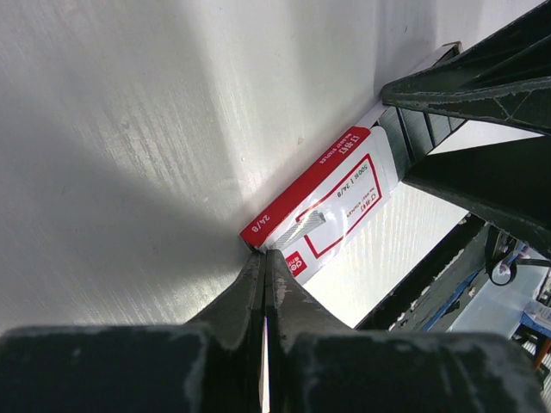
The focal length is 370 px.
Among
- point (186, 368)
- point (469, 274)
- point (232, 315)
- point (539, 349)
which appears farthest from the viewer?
point (539, 349)

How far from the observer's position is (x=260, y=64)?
116mm

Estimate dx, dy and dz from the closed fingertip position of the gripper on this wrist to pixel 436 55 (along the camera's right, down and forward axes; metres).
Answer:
(0.078, -0.089, 0.022)

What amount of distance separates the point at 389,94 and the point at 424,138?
34mm

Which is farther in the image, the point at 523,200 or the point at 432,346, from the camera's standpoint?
the point at 523,200

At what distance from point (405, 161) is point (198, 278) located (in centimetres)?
10.7

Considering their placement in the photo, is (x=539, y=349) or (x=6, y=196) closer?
(x=6, y=196)

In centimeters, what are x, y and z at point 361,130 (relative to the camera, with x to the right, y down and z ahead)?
(3.5, -3.2, 15.5)

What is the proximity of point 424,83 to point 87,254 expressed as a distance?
0.13m

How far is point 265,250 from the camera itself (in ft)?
0.45

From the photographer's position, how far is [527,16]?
0.13 m

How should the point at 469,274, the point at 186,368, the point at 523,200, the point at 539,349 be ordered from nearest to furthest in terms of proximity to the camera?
the point at 186,368 < the point at 523,200 < the point at 469,274 < the point at 539,349

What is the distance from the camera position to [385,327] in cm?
28.6

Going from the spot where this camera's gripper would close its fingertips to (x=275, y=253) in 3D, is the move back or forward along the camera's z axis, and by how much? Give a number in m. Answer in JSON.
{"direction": "back", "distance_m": 0.018}

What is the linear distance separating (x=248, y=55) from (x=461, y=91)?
73 mm

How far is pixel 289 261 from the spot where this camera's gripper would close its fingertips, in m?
0.01

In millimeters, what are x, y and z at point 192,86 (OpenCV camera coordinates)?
(-23, -34, 104)

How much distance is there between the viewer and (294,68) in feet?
0.41

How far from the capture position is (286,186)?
14.7 centimetres

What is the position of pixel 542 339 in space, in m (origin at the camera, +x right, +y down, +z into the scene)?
(2.216, 1.104, 3.081)

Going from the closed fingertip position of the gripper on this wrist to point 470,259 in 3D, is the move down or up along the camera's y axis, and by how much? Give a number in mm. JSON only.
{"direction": "down", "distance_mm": 32}

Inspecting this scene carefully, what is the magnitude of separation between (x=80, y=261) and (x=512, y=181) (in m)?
0.15

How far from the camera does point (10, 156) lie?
0.08m

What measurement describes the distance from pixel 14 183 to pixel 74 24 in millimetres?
38

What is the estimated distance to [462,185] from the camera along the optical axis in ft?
0.51

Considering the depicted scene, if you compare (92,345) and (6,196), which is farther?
(6,196)

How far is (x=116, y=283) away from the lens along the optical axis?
11.2cm
